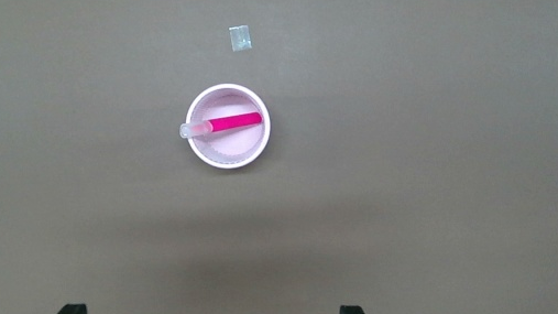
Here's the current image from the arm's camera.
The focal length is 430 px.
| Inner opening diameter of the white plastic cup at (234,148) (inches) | 3 inches |
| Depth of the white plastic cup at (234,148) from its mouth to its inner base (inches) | 3 inches |
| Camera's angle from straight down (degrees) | 7° |
